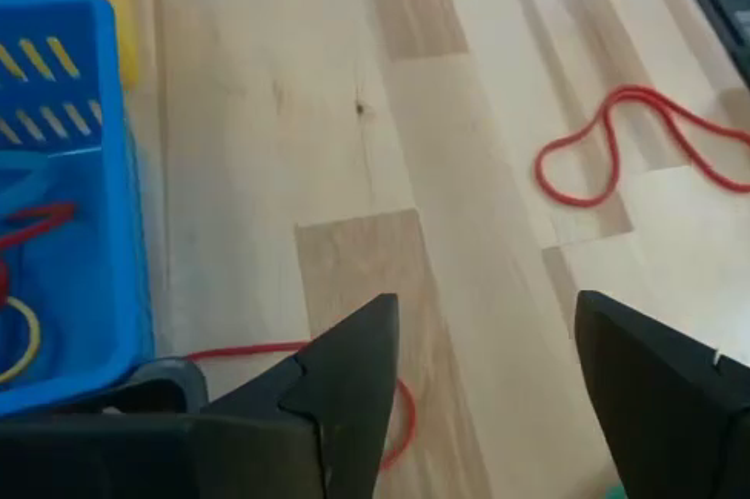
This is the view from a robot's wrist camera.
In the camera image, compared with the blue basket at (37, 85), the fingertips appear lower.
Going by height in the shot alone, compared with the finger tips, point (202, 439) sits lower.
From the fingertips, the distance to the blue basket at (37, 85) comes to 16 cm.
